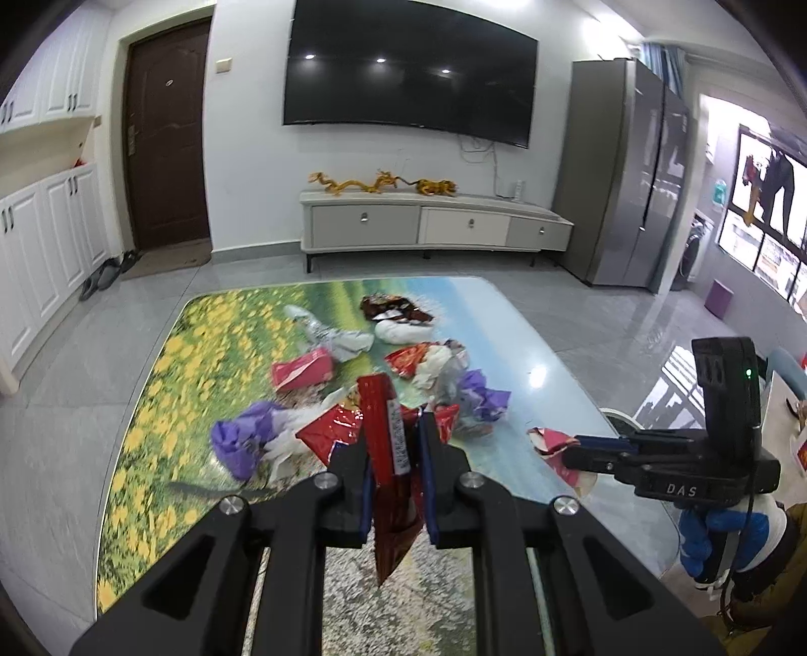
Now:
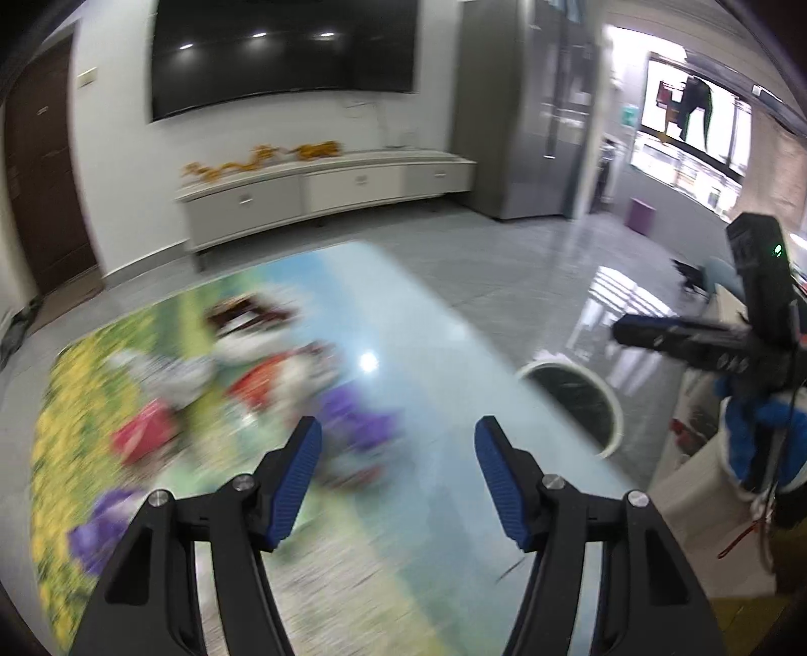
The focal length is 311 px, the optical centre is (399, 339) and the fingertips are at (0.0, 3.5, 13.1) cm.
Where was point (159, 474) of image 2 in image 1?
[315, 402]
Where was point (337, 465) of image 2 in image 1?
[461, 420]
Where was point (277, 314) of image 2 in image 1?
[422, 315]
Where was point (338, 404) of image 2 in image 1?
[467, 381]
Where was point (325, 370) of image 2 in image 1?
[456, 360]
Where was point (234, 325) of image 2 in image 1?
[389, 315]
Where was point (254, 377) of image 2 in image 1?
[404, 353]
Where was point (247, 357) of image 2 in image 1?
[400, 338]
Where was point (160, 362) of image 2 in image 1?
[325, 325]
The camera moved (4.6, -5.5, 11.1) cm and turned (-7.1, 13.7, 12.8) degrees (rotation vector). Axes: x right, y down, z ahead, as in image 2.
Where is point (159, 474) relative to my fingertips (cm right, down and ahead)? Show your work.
Match in image 1: (315, 402)
Lens distortion: too large to triangulate
Depth ≈ 18.5 cm
Right of the camera ≈ -20.3 cm
Down from the camera ≈ 11.4 cm
From the fingertips = (right, down, depth) − fingertips = (-20.3, 11.4, 18.5) − (0.0, 3.5, 13.1) = (-20.3, 7.9, 5.4) cm
Is that point where the fingertips would close? no
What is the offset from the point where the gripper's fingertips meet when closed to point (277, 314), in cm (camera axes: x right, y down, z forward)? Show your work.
Match in image 1: (422, 315)
Lens distortion: too large to triangulate
Depth ≈ 31.8 cm
Right of the camera ≈ -13.3 cm
Down from the camera ≈ -2.7 cm
From the fingertips = (right, down, depth) − fingertips = (-13.3, -2.7, 31.8) − (0.0, 3.5, 13.1) = (-13.3, -6.2, 18.7) cm
Is that point where the fingertips would close? no
